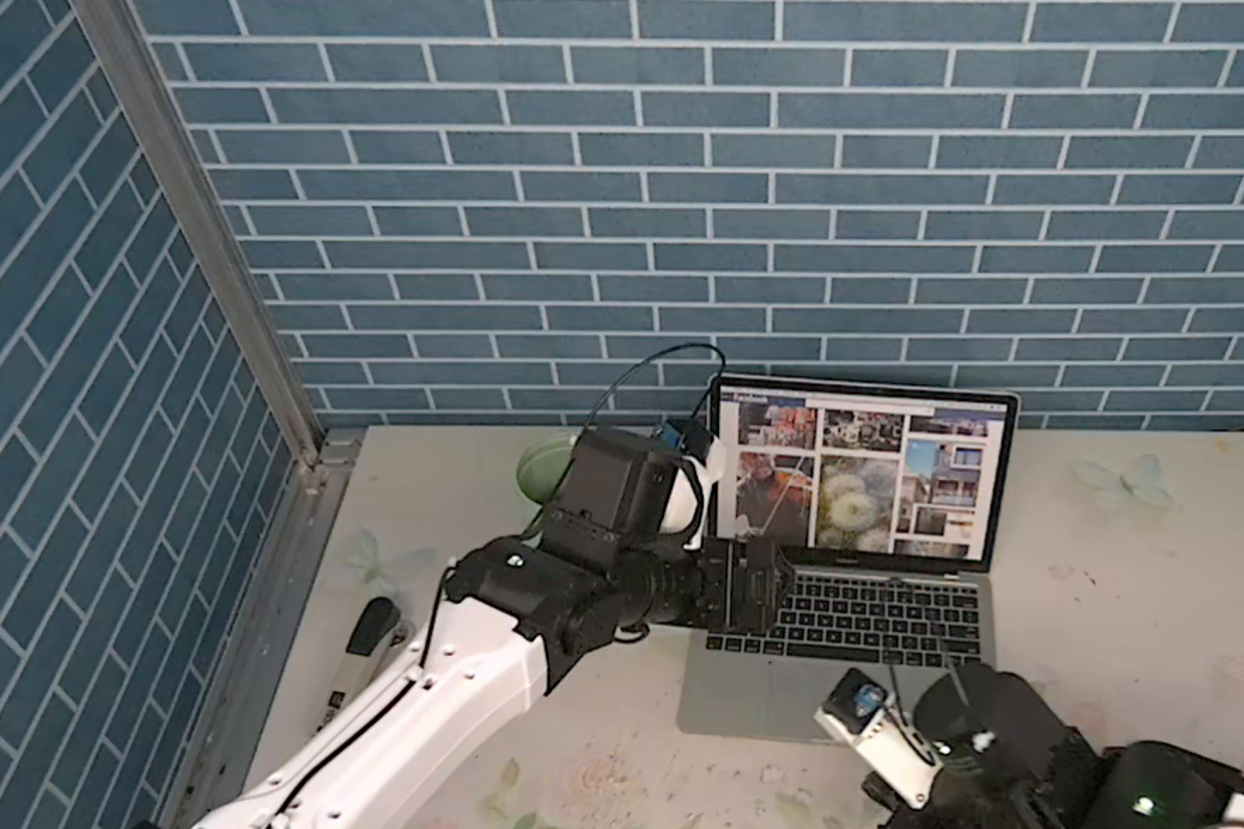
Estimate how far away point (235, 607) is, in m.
1.123
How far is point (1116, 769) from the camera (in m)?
0.564
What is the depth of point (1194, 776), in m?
0.545
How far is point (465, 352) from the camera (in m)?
1.179
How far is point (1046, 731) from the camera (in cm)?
57.4
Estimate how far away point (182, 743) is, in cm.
101.7
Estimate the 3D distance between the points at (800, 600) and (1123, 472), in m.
0.427
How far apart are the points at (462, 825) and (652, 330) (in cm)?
55.8
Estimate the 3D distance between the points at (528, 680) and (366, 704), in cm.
8.3
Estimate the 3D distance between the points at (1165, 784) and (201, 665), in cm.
91.8
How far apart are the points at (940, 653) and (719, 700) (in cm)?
22.4
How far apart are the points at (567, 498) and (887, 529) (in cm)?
52.2
